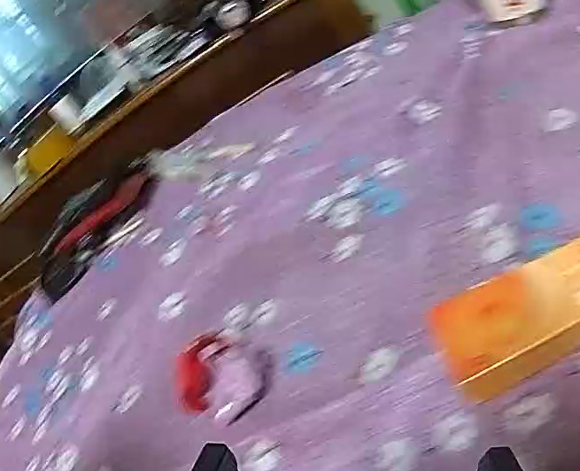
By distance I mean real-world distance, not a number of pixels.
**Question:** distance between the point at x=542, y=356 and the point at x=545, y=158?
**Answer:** around 16.1 cm

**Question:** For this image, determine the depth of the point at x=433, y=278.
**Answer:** around 30.4 cm

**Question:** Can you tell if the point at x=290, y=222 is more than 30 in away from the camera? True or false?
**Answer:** false

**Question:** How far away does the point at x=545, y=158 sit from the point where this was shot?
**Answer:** around 32.0 cm

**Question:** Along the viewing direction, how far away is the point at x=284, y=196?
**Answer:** around 48.0 cm

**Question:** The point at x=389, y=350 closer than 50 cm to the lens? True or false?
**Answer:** true

